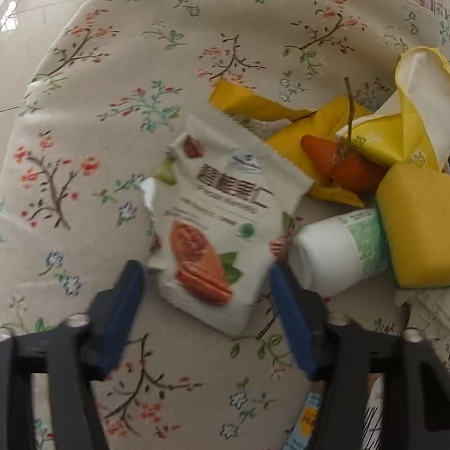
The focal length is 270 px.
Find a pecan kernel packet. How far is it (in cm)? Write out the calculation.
Location: (224, 248)
Edges: (154, 191), (270, 245)
Size in pixels = √((270 − 154)² + (245 − 191)²) = 128 px
Real size ≈ 6.0 cm
Distance from the camera = focal length × real size ÷ size in pixels = 270 × 6.0 ÷ 128 = 12.7 cm
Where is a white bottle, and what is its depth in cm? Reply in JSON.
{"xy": [335, 252], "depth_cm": 11.5}
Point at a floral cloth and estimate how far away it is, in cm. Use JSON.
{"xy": [194, 405], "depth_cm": 10.2}
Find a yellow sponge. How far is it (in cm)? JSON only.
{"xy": [429, 247], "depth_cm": 8.3}
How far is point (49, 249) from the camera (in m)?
0.12
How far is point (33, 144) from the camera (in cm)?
13.7
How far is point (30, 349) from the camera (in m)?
0.06
